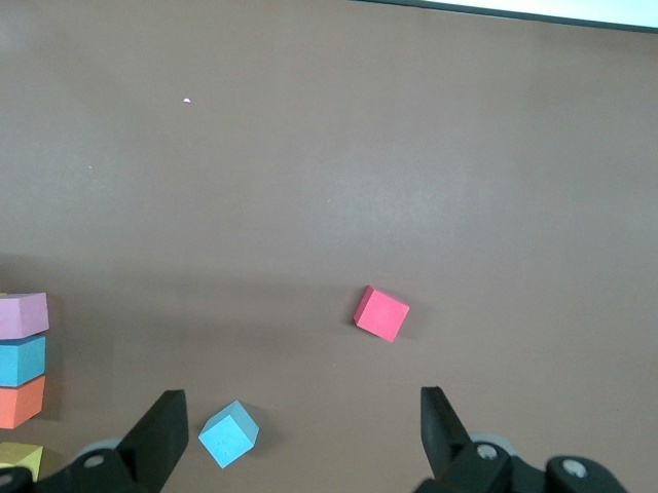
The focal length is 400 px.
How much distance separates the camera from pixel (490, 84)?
0.632 m
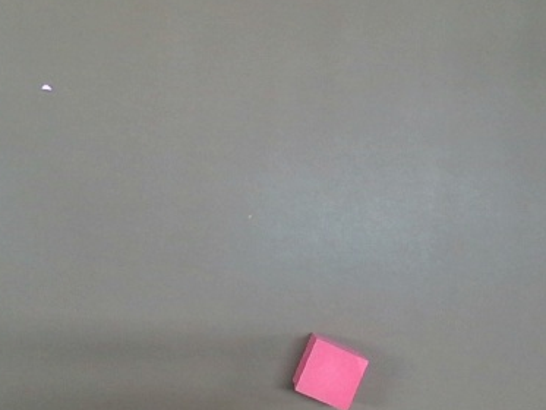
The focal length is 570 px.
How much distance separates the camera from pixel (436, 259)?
0.642 m
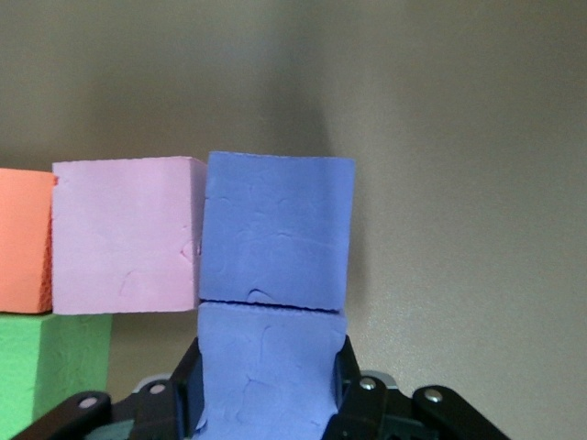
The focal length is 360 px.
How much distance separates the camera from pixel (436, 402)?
0.102 m
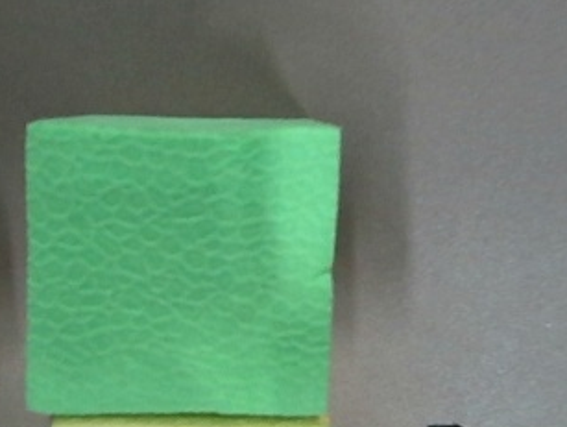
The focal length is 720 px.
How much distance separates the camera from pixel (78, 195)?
0.141 m
